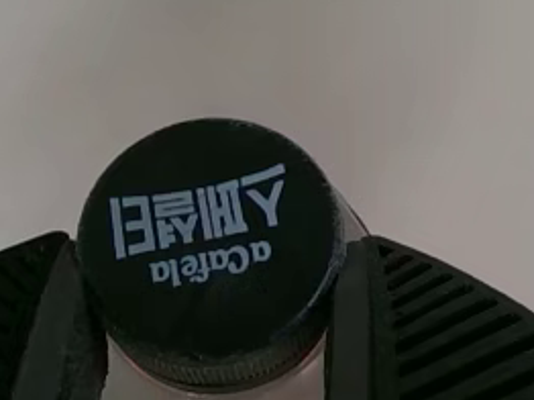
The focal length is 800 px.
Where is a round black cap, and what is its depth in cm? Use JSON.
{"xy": [212, 245], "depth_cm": 11.6}
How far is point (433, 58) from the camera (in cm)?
33.9
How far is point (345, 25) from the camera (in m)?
0.347
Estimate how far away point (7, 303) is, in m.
0.107
